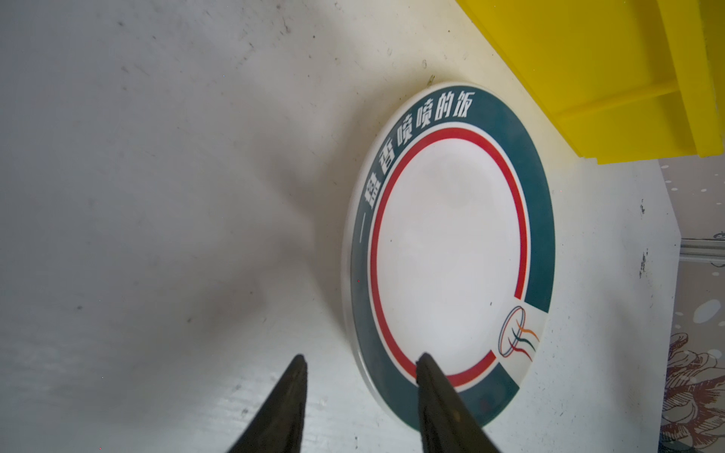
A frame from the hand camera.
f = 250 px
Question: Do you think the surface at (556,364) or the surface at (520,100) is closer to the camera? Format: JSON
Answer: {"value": "surface at (520,100)"}

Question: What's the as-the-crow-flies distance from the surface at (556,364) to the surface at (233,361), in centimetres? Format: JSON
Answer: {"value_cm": 31.7}

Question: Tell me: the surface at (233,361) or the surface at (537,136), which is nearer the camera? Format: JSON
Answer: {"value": "surface at (233,361)"}

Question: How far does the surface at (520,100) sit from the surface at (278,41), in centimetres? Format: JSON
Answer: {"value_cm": 21.5}

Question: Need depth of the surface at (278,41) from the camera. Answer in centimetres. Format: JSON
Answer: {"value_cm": 11.6}

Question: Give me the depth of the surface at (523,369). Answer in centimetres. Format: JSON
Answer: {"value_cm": 19.0}

